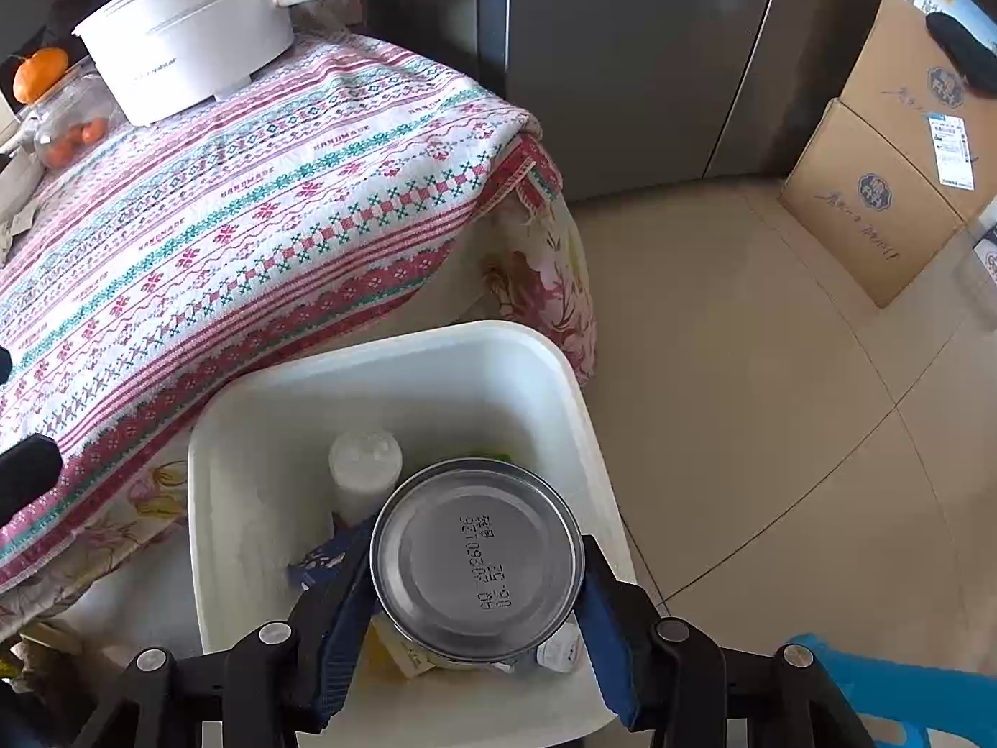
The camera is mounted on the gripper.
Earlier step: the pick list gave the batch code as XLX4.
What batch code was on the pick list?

XLX4

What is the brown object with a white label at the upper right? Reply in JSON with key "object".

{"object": "cardboard box"}

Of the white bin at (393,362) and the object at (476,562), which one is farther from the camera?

The white bin

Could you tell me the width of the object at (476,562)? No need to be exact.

5 centimeters

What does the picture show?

A gripper holds a metal can above a white bin with a few items in it, next to a cloth-covered table on a tiled floor.

